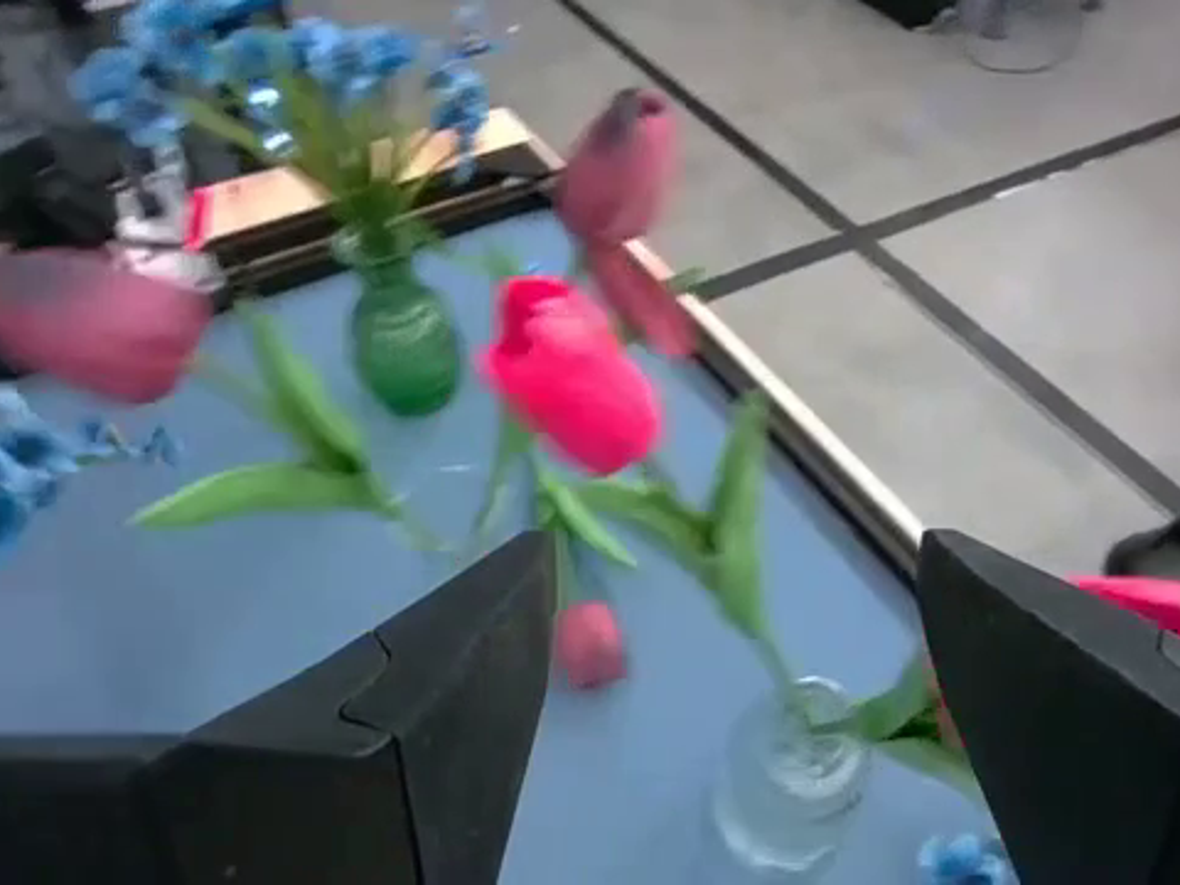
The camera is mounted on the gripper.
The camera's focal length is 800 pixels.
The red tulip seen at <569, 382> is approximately 2.6 cm in width.
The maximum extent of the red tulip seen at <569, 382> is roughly 4.6 cm.
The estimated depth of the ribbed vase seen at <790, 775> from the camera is 31.7 cm.
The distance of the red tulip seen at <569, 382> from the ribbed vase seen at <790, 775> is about 22.5 cm.
